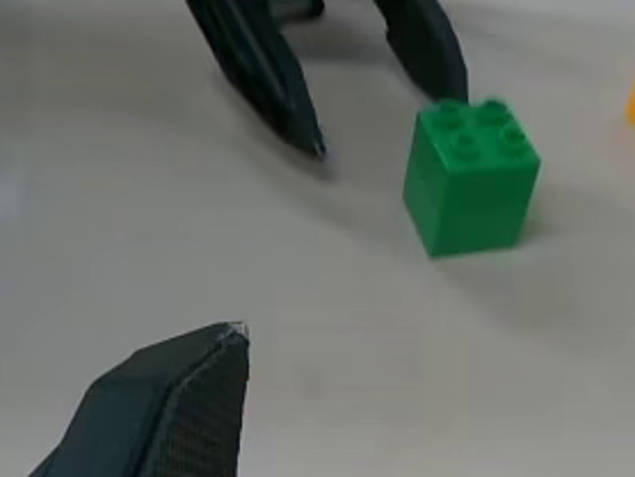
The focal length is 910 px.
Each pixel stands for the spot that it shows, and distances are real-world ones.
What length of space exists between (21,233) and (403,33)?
159 millimetres

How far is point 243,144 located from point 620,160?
142 millimetres

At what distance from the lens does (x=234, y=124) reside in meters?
0.331

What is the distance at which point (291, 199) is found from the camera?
30.5 centimetres

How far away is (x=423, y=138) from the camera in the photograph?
279 mm

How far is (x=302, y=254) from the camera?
28.7 cm

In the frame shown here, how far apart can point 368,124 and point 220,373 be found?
254 millimetres

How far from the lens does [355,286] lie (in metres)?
0.279

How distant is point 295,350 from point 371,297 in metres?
0.031

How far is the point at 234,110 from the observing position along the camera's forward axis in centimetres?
33.7

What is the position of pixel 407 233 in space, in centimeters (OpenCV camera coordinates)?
(3.0, -0.1, 29.9)

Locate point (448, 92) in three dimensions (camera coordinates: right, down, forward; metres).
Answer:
(0.050, -0.055, 0.340)

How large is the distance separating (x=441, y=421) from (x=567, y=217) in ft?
0.339

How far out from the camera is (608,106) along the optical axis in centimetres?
36.5

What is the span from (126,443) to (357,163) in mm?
255

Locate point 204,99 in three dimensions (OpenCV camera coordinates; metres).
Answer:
(-0.040, -0.051, 0.340)

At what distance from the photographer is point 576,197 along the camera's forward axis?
0.320 metres

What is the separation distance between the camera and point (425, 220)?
11.40 inches
